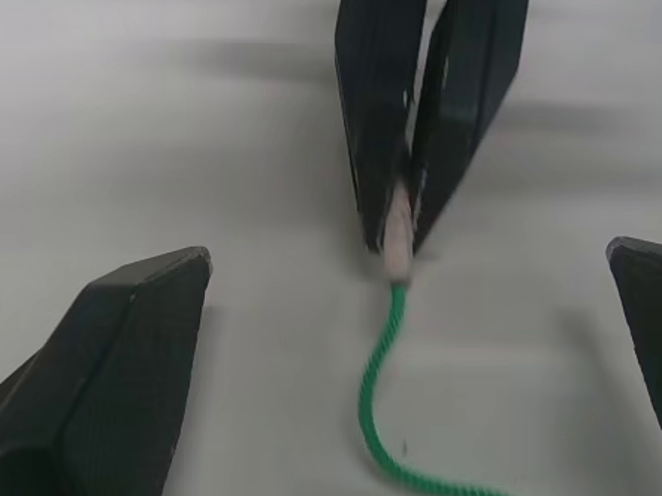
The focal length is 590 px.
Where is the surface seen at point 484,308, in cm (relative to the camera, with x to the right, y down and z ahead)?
(2.8, 1.1, 10.8)

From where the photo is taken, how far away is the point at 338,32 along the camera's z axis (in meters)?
0.11

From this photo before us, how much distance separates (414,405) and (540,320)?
28 millimetres

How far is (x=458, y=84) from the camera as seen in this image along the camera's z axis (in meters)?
0.10

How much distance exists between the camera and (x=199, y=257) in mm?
92

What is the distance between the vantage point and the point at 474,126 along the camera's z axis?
3.95 inches

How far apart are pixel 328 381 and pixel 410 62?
0.187 ft

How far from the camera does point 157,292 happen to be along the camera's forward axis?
0.258 ft

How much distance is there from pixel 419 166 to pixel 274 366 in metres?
0.04

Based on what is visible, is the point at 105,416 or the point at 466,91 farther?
the point at 466,91

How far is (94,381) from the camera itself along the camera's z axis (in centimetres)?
6.4

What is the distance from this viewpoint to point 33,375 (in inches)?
2.47

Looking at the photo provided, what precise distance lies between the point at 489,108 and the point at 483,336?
0.133ft

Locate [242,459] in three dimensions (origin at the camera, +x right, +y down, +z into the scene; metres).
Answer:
(-0.014, 0.033, 0.094)

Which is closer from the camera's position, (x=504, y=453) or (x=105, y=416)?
(x=105, y=416)

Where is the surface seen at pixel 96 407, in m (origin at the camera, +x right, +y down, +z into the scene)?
(-0.025, 0.017, 0.064)

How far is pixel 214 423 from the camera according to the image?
0.10m

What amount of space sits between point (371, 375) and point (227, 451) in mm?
26

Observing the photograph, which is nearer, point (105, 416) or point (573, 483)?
point (105, 416)

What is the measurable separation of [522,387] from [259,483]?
0.149 ft

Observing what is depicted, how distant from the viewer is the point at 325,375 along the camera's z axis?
0.331 ft
